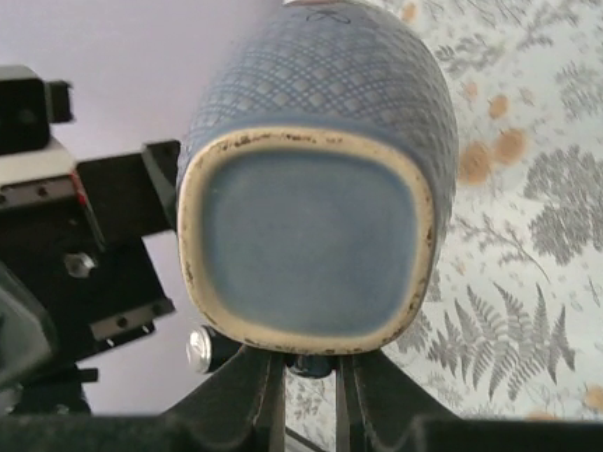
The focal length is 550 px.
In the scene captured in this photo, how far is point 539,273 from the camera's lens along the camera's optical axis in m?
0.43

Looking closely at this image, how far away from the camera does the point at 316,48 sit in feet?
0.32

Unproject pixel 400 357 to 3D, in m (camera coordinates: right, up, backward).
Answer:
(0.103, -0.136, -0.561)

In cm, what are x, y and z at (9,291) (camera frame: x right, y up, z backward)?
(-10.8, -2.5, -20.6)

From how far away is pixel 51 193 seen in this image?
0.951 ft

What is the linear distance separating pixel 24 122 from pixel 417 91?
0.26 meters

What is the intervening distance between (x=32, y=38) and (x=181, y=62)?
191 millimetres

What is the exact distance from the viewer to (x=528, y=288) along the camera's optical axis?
439 mm

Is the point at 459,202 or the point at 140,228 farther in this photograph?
the point at 459,202

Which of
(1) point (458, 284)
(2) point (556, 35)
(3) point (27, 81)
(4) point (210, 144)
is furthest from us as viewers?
(1) point (458, 284)

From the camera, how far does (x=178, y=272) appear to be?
79.3 cm

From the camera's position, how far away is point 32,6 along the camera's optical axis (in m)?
0.70

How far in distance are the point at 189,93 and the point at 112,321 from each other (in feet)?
1.90

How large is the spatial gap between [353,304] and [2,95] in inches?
10.12

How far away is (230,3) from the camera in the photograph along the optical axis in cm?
84.2

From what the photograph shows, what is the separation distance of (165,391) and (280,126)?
0.76 meters

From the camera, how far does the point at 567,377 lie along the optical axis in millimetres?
404

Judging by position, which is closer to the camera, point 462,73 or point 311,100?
point 311,100

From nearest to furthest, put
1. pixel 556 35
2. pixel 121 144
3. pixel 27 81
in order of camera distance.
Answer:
pixel 27 81 → pixel 556 35 → pixel 121 144

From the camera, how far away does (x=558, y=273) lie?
1.367 ft

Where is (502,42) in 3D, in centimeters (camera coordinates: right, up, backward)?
(17.6, 16.0, -47.7)

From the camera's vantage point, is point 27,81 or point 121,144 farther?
point 121,144

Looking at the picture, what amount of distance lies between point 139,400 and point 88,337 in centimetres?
53.4
